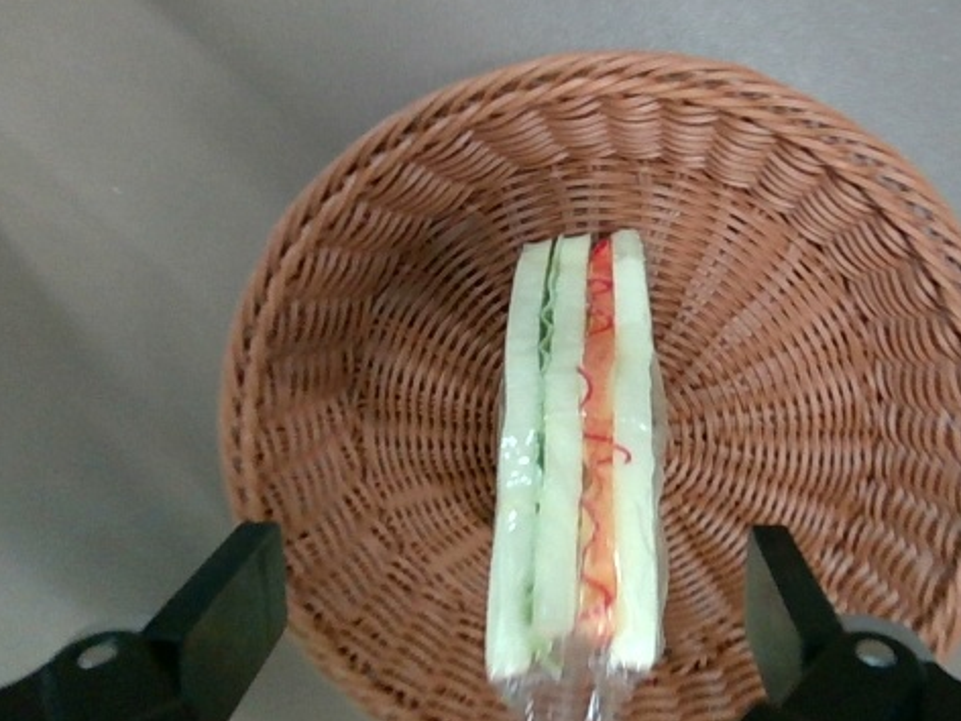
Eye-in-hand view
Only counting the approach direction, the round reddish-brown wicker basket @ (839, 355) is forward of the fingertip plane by 0.152 meters.
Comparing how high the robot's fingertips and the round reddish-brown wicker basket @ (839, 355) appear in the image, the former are lower.
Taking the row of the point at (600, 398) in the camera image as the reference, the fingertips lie below it.
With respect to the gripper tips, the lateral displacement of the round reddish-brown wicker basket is 0.117 meters right.
